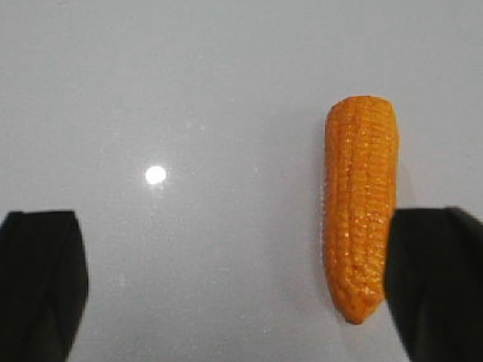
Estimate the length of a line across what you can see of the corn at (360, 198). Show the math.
True size ≈ 13.1 cm
Edge pixels: (356, 324), (364, 96)
Size in pixels = √((364 - 356)² + (324 - 96)²) = 228 px
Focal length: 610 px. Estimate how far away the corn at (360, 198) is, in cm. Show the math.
Depth = focal length × true size / size in pixels = 610 × 13.1 / 228 = 35.0 cm
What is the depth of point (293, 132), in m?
0.413
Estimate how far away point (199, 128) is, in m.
0.420
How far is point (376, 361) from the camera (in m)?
0.320
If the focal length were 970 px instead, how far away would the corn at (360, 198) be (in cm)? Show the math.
Depth = focal length × true size / size in pixels = 970 × 13.1 / 228 = 55.7 cm
